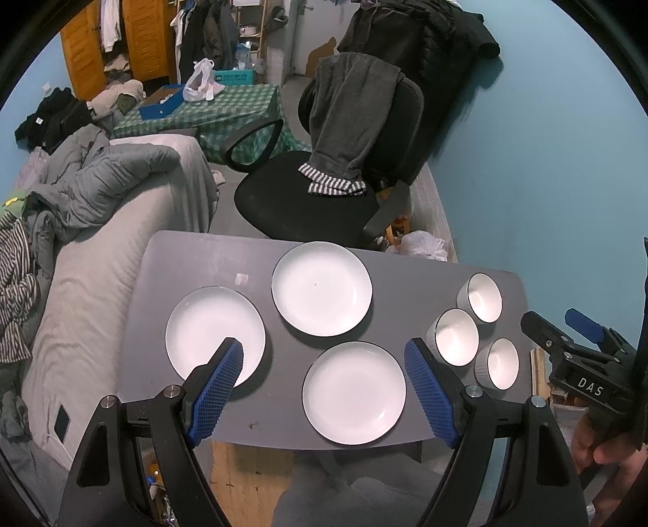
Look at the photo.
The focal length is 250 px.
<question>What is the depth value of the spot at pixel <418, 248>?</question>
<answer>93.0 cm</answer>
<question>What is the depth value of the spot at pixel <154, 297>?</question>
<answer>38.2 cm</answer>
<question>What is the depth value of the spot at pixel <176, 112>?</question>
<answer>107.3 cm</answer>
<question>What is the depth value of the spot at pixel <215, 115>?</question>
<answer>111.1 cm</answer>
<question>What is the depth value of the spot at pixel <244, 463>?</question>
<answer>79.4 cm</answer>
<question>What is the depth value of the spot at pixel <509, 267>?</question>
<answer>60.0 cm</answer>
